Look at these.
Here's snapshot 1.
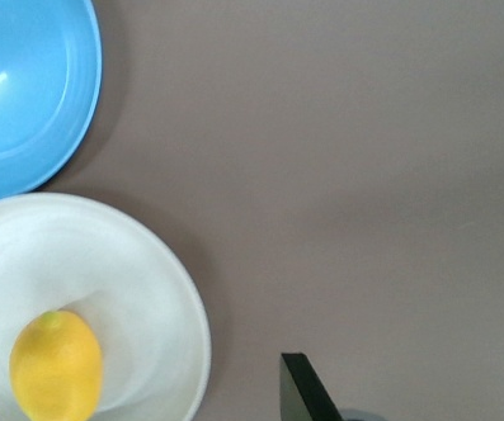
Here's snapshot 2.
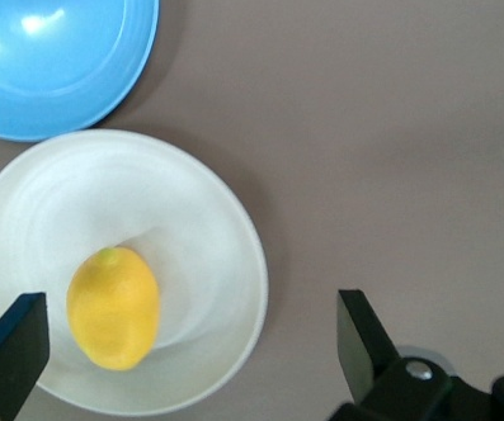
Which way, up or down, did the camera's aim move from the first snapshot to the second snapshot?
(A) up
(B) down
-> (B)
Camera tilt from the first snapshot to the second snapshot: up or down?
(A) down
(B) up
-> (A)
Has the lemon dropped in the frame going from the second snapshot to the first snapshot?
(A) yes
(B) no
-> (A)
